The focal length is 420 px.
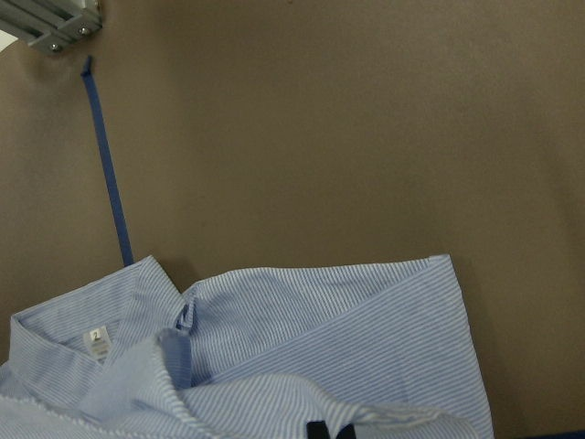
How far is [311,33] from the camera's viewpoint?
0.299 metres

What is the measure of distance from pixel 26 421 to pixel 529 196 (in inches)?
12.18

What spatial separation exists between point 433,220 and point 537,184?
0.205ft

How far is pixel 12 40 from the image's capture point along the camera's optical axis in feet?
1.272

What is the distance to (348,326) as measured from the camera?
0.275 m

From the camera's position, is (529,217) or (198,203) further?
(198,203)

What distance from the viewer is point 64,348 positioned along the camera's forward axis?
1.163 feet

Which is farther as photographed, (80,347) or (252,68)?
(80,347)

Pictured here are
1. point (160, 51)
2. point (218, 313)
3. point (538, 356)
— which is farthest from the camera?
point (160, 51)

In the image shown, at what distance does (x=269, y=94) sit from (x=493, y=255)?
186 mm

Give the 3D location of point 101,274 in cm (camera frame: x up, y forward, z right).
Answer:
(-4.6, 34.5, -15.7)

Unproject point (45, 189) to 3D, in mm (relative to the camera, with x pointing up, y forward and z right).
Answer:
(25, 367, -216)

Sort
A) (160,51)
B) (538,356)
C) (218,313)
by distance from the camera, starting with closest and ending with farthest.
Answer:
(538,356), (218,313), (160,51)

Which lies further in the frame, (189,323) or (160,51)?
(160,51)

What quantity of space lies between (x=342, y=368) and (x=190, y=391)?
3.93 inches

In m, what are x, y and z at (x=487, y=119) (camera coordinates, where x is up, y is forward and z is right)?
(0.061, 0.261, 0.120)

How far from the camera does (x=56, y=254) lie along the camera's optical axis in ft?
1.190

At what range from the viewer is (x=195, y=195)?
323mm

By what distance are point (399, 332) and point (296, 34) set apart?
0.216 metres

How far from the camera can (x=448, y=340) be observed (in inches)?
9.98

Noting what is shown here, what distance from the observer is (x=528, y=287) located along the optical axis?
25.0 centimetres

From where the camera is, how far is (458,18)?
0.880ft

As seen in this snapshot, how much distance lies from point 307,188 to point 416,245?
3.22 inches
